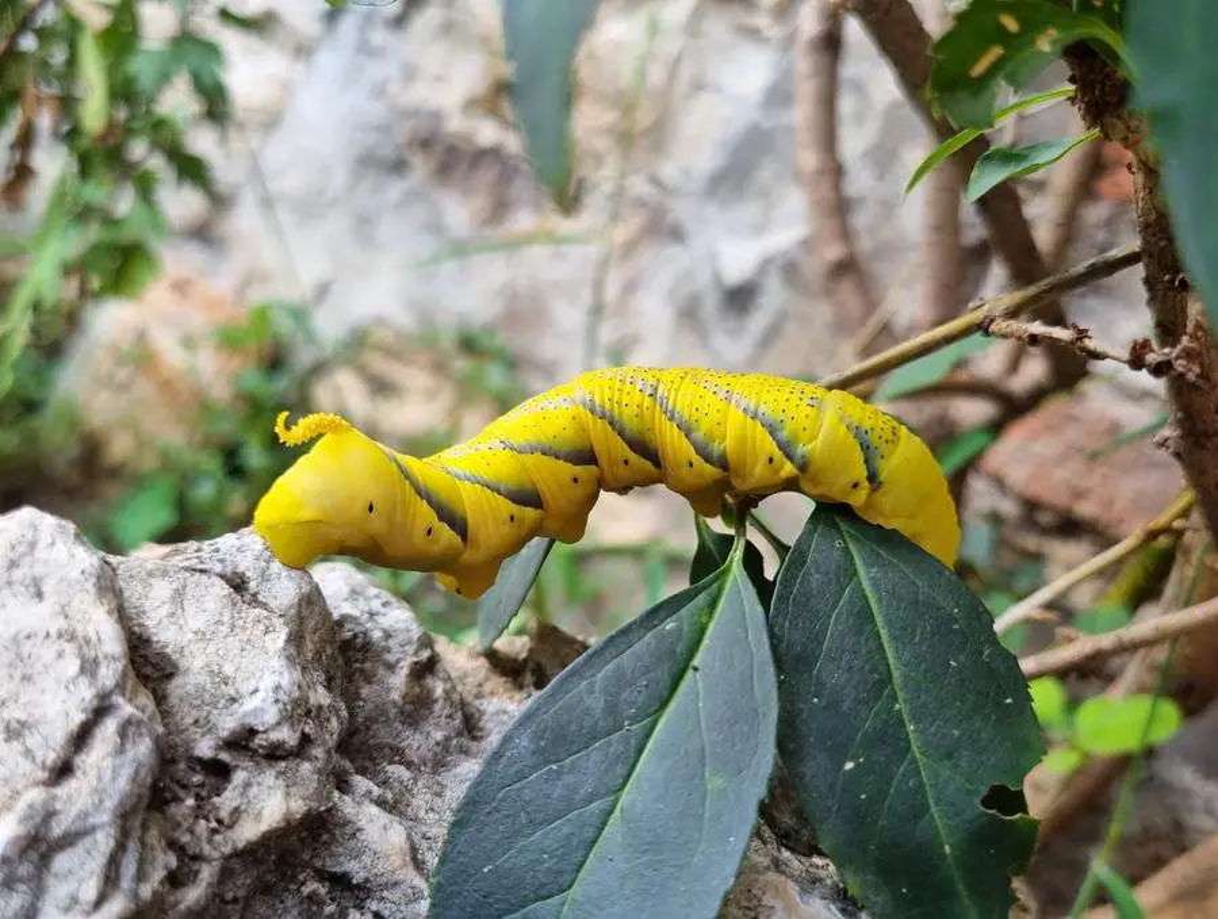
From the lens, the caterpillar body segment is about 248 millimeters away.
Taking depth into account, the caterpillar body segment at (594, 459) and the thin twig at (988, 314) are 68 millimeters apart.
